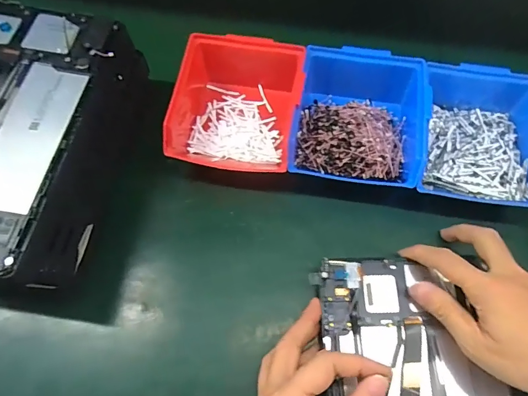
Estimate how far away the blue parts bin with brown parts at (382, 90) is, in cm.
40.4
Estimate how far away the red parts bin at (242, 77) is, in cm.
41.0
